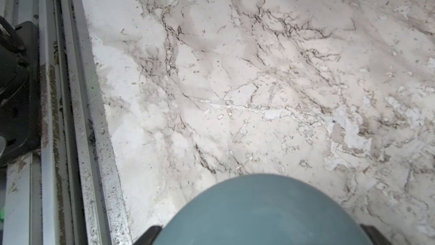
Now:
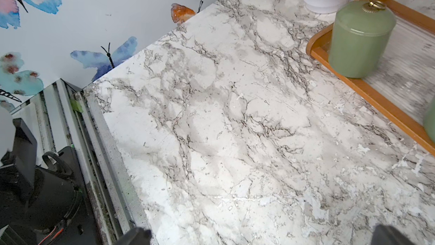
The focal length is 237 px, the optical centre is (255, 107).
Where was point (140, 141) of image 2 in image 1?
[118, 27]
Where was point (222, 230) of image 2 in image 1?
[203, 143]
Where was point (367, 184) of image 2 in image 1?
out of view
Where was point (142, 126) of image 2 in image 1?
[125, 12]
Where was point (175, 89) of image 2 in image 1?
out of view
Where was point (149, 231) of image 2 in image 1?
[104, 131]
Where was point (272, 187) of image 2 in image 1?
[287, 98]
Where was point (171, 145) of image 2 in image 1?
[155, 35]
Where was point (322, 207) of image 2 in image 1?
[362, 133]
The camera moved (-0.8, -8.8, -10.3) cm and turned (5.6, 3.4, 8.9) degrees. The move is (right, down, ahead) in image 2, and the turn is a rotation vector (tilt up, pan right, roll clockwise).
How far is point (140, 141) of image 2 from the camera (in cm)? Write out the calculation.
Same point in image 1: (118, 27)
Lens distortion: small, but non-square pixels can throw off triangulation
Depth ≈ 39.1 cm
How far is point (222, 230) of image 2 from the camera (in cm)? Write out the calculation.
Same point in image 1: (203, 143)
Lens distortion: small, but non-square pixels can throw off triangulation
Depth ≈ 29.2 cm
